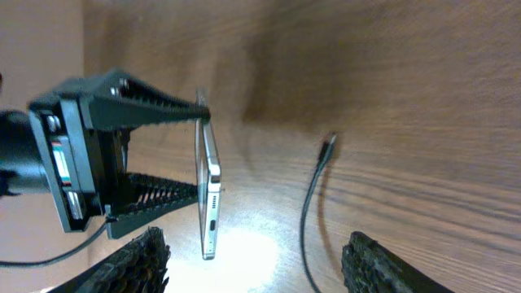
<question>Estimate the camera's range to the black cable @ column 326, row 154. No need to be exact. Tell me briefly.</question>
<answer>Measured from the camera, the black cable @ column 326, row 154 is 23 centimeters away.</answer>
